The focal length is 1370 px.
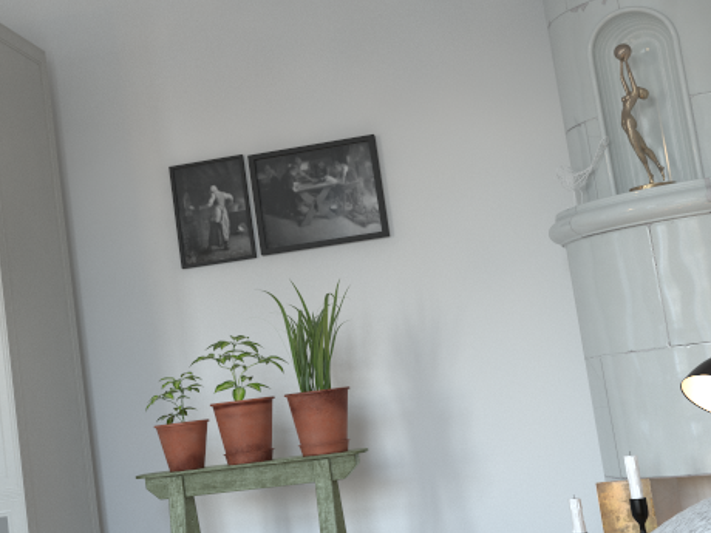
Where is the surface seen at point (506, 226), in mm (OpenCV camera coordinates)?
(463, -127, 4353)

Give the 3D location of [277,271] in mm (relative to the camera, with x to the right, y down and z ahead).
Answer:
(-253, 15, 4431)

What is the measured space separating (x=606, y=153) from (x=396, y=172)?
34.8 inches

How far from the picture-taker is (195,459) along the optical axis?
391 cm

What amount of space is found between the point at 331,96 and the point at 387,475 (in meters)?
1.22

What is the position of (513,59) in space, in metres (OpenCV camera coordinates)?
(0.49, -0.65, 4.39)

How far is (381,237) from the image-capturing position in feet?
14.3

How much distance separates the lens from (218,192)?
4.46 m

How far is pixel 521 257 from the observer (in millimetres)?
4337

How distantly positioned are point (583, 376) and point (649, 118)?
3.00ft

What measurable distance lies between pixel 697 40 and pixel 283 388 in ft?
5.46

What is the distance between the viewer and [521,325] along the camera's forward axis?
4.32 meters

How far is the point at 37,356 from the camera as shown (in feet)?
13.1

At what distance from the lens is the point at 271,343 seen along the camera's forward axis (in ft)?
14.5

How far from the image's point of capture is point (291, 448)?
4.39 m

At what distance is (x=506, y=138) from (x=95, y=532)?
178cm

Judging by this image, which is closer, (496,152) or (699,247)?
(699,247)

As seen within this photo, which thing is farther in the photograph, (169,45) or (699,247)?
(169,45)

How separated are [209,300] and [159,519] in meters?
0.73

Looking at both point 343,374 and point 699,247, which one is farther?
point 343,374

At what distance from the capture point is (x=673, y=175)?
3.70 meters
